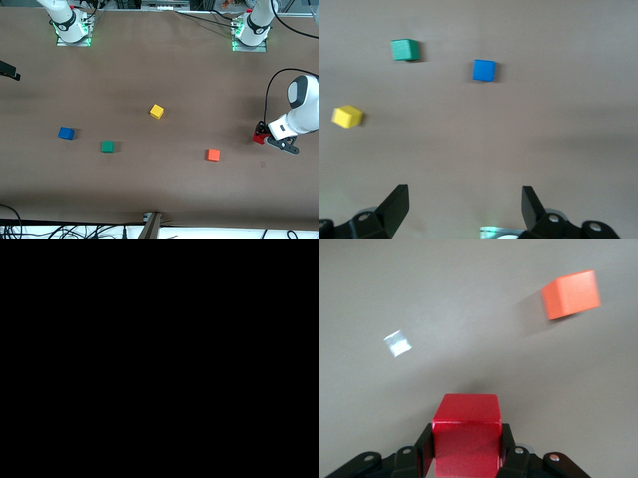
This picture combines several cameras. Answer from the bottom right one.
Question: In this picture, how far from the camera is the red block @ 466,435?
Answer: 5.4 inches

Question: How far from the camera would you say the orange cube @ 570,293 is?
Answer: 9.8 inches

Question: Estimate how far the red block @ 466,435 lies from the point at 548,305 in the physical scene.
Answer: 9.0 inches

